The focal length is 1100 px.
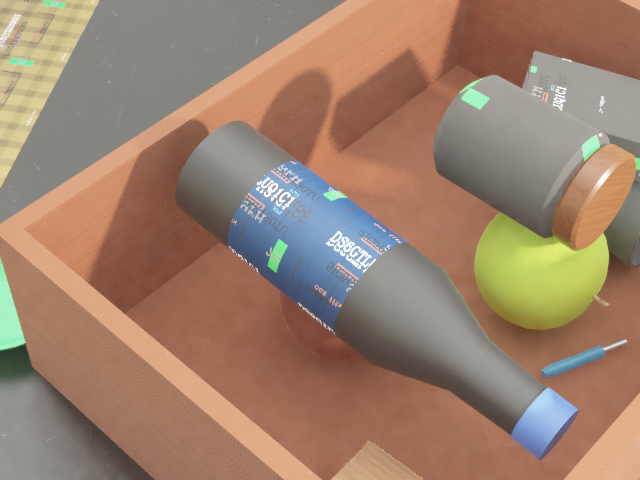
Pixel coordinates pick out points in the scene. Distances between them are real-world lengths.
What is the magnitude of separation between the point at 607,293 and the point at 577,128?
151 mm

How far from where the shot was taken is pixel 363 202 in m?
0.730

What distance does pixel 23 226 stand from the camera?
1.807 ft

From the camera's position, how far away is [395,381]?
0.636m

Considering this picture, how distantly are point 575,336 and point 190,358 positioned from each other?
23.1cm

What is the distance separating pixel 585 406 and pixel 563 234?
0.383 feet

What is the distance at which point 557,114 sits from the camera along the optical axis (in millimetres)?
581

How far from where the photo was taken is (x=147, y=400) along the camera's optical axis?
52.8cm

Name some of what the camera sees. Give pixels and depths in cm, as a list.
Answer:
- plug (581, 359): 64.2 cm

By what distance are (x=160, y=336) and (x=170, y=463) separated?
112mm

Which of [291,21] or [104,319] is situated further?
[291,21]

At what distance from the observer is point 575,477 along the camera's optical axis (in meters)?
0.466

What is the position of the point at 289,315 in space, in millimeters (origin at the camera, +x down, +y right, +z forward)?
(42, -17, 613)

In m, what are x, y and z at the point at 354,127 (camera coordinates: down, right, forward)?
(-0.078, 0.024, 0.756)

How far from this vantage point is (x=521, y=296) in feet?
2.022

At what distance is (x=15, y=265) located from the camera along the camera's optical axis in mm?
555

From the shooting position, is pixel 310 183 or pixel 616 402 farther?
pixel 616 402

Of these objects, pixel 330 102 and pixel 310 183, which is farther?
pixel 330 102
